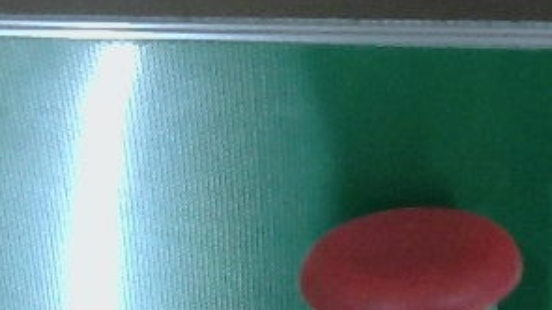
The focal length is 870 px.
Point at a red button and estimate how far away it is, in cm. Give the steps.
Pixel: (405, 271)
Opposite edges: (302, 273), (521, 273)
Size in the image = 521 - 302 = 219 px
Actual size ~ 3.8 cm
Distance from the camera = focal length * actual size / size in the image = 870 * 3.8 / 219 = 15.1 cm
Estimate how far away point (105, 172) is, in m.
0.17
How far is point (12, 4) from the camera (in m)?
0.23
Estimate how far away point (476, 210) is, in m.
0.17
